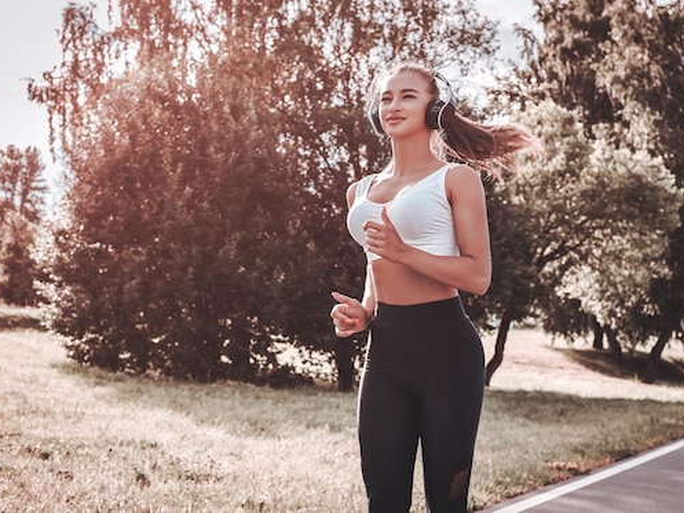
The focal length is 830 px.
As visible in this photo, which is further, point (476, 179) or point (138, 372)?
point (138, 372)

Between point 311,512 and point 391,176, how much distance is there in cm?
313

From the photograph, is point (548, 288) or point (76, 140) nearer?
point (76, 140)

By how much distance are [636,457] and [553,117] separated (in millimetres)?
15148

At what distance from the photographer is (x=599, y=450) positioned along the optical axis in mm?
9449

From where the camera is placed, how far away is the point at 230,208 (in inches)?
622

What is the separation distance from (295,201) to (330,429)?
727cm

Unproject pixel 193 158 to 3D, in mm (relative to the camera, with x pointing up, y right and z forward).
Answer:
(1872, -2844, 15931)

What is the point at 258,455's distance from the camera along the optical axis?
7832 mm

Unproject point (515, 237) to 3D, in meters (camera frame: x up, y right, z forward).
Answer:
(0.42, 3.81, 18.01)

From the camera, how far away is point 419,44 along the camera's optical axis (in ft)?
61.5

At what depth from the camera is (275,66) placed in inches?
690

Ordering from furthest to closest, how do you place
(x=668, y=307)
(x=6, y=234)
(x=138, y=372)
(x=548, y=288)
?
(x=6, y=234) → (x=668, y=307) → (x=548, y=288) → (x=138, y=372)

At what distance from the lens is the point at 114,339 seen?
15.9 m

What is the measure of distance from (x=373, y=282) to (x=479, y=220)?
0.52 metres

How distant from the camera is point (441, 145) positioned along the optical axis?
3.41 meters

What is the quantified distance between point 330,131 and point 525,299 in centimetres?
585

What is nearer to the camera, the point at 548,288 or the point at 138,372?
the point at 138,372

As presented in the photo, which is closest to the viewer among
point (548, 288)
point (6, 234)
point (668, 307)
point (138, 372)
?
point (138, 372)

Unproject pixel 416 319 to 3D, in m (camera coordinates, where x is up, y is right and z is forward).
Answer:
(-0.23, 0.27, 2.99)

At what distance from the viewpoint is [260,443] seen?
8.64m

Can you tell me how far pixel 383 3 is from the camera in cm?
1815

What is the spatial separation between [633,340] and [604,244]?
248 inches
